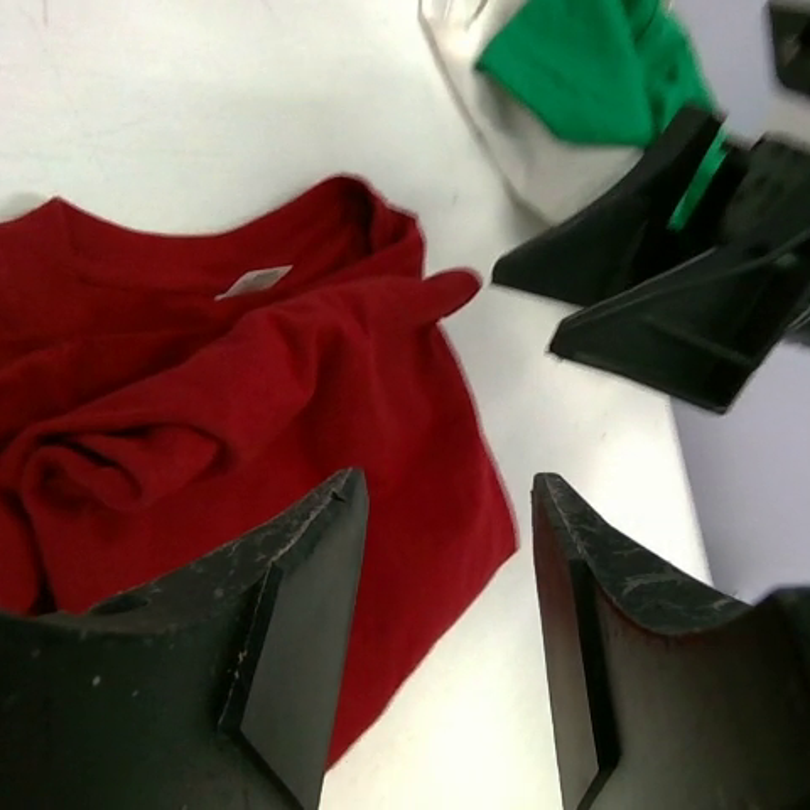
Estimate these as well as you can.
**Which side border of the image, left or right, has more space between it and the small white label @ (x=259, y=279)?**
Right

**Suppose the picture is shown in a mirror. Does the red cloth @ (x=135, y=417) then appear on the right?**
Yes

